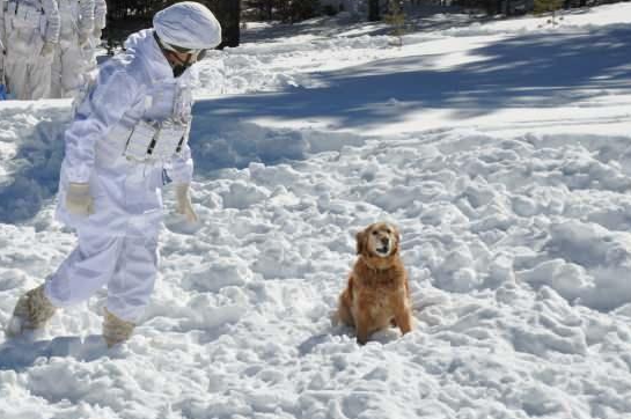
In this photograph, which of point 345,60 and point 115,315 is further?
point 345,60

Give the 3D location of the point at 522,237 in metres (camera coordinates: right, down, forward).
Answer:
(1.35, 0.18, 7.06)

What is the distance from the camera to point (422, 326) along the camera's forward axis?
20.1ft

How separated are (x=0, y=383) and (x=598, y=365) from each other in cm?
300

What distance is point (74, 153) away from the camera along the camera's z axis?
5.52 metres

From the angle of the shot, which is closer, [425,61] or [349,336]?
[349,336]

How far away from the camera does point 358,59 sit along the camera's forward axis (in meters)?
16.6

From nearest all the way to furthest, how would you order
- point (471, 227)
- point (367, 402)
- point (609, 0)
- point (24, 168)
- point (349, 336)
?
point (367, 402) → point (349, 336) → point (471, 227) → point (24, 168) → point (609, 0)

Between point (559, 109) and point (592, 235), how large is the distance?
320 cm

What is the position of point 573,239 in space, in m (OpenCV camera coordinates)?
(1.62, 0.19, 6.80)

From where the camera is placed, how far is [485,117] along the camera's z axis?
31.2ft

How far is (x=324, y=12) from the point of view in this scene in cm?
3694

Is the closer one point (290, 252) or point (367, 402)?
point (367, 402)

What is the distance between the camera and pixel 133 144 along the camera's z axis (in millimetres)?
5583

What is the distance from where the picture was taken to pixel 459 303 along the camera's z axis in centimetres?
637

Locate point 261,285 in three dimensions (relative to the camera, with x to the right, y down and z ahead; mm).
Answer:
(-344, 480, 6859)

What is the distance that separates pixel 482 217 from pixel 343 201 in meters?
1.16

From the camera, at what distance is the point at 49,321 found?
20.5 ft

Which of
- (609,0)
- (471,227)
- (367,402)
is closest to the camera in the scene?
(367,402)

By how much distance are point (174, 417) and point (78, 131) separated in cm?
153

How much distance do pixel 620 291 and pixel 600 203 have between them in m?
1.11

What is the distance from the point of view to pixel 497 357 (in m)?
5.49

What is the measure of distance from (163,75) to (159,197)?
697 millimetres
